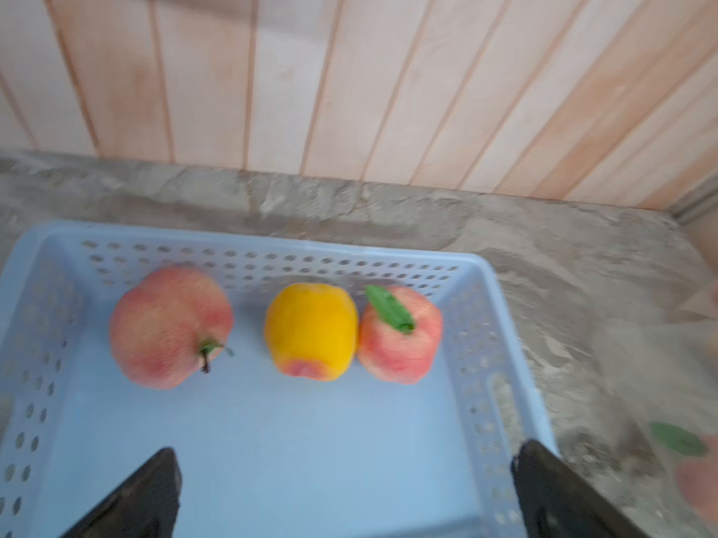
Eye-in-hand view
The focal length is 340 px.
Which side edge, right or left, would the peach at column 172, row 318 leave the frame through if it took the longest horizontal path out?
Right.
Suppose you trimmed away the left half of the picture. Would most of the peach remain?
No.
